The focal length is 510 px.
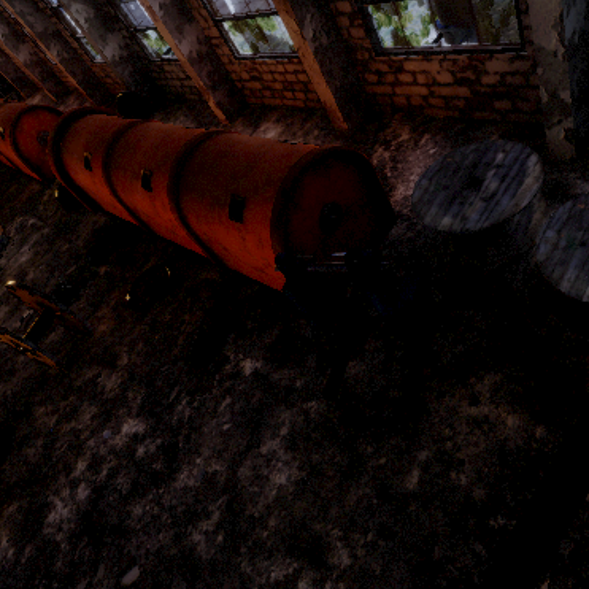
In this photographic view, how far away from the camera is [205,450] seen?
7.79 meters

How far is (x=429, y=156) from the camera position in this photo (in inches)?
363

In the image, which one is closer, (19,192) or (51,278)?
(51,278)

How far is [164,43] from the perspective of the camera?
872 inches

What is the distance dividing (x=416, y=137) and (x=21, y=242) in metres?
12.7

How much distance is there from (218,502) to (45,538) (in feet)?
11.1

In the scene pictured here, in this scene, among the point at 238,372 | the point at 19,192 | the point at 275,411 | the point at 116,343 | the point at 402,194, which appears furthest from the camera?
the point at 19,192

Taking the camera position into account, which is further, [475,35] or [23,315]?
[23,315]

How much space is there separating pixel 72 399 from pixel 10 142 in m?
10.6

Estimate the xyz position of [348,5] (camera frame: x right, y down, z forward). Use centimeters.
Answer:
(95, -505, 906)

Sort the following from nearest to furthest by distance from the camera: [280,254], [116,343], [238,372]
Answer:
[280,254] < [238,372] < [116,343]

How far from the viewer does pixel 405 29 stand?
13.4 m

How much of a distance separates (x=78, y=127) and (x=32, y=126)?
5.28 m

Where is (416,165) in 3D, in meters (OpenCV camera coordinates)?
(2.20, -2.30, 9.23)

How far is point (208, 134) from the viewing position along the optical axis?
30.4 ft

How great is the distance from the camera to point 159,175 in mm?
9562

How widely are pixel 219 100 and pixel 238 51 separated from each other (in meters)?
1.34

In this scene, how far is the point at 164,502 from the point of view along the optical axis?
298 inches

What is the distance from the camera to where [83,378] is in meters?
10.3

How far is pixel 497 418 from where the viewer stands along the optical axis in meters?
6.02

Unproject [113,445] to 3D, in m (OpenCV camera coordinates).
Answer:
(-3.15, 2.63, 8.74)

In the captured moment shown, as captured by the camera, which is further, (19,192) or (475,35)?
(19,192)

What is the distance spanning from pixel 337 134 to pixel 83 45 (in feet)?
41.1
